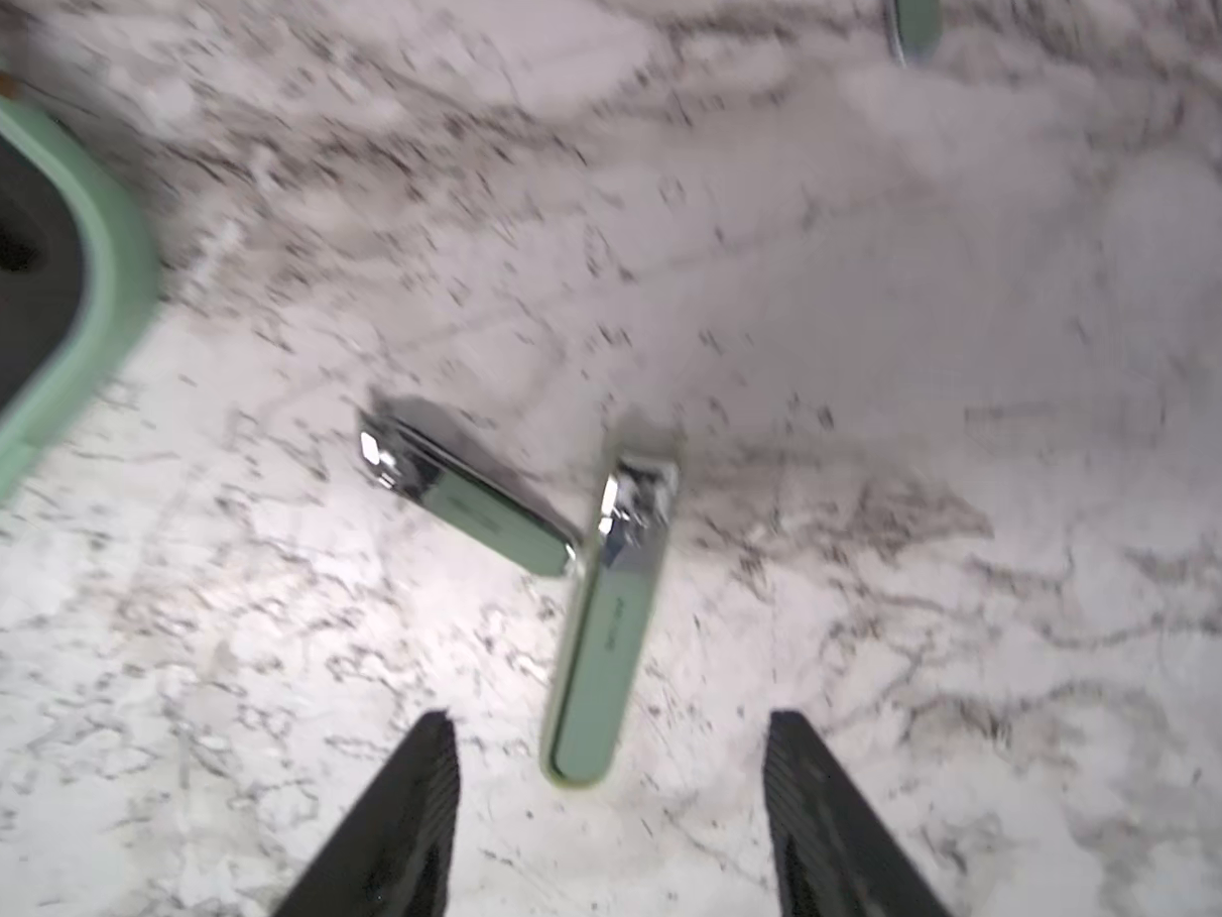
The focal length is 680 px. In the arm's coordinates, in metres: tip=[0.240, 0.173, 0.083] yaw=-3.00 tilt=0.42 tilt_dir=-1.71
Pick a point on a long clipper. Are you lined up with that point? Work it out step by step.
Long clipper: pixel (606, 627)
Where the gripper would land: (584, 575)
Error right in the picture: about 0.006 m
Error up in the picture: about -0.013 m
Picture right, in the arm's axes = (cos(yaw), sin(yaw)) = (cos(-3.00), sin(-3.00)) = (-0.990, -0.141)
Picture up, in the arm's axes = (-sin(yaw), cos(yaw)) = (0.141, -0.990)
Move = error right * picture right + error up * picture up = 0.006 * (-0.990, -0.141) + (-0.013) * (0.141, -0.990) = (-0.008, 0.012) m
New position = tip + move = (0.240, 0.173) + (-0.008, 0.012) = (0.232, 0.185) m
Distance to move = sqrt((-0.008)^2 + 0.012^2) = 0.014 m
Lined up (within 0.02 m)? 0.014 < 0.02, so yes
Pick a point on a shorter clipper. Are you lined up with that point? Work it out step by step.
Shorter clipper: pixel (470, 491)
Where the gripper would land: (584, 575)
Error right in the picture: about -0.027 m
Error up in the picture: about 0.021 m
Picture right, in the arm's axes = (cos(yaw), sin(yaw)) = (cos(-3.00), sin(-3.00)) = (-0.990, -0.141)
Picture up, in the arm's axes = (-sin(yaw), cos(yaw)) = (0.141, -0.990)
Move = error right * picture right + error up * picture up = -0.027 * (-0.990, -0.141) + 0.021 * (0.141, -0.990) = (0.030, -0.017) m
New position = tip + move = (0.240, 0.173) + (0.030, -0.017) = (0.270, 0.156) m
Distance to move = sqrt(0.030^2 + (-0.017)^2) = 0.034 m
Lined up (within 0.02 m)? 0.034 >= 0.02, so no
